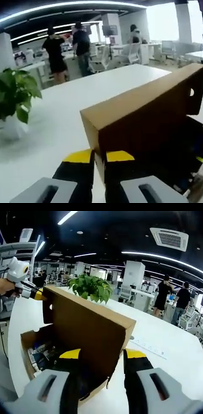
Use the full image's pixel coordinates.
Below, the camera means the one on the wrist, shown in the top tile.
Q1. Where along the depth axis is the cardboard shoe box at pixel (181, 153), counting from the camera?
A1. About 0.24 meters

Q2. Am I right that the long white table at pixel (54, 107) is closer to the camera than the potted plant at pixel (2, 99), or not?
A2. No

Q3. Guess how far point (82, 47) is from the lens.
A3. About 2.61 meters

